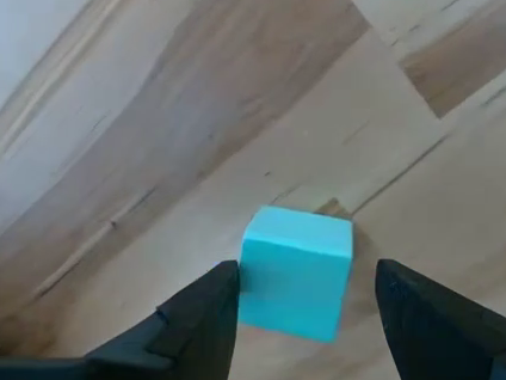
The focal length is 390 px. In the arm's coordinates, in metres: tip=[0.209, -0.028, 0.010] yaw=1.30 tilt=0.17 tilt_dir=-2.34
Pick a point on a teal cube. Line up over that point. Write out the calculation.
Teal cube: at (296, 273)
Spot straight below the gripper: (312, 280)
Offset right in the image ≈ -0.004 m
Offset up in the image ≈ 0.003 m
Image right, in the arm's axes = (cos(yaw), sin(yaw)) = (cos(1.30), sin(1.30)) = (0.267, 0.964)
Image up, in the arm's axes = (-sin(yaw), cos(yaw)) = (-0.964, 0.267)
Move = offset right × image right + offset up × image up = -0.004 × (0.267, 0.964) + 0.003 × (-0.964, 0.267) = (-0.004, -0.003) m
Target = tip + move = (0.209, -0.028) + (-0.004, -0.003) = (0.205, -0.031) m
Length of the move = √((-0.004)² + (-0.003)²) = 0.005 m
Lined up to begin with (within 0.02 m)? 0.005 < 0.02, so yes
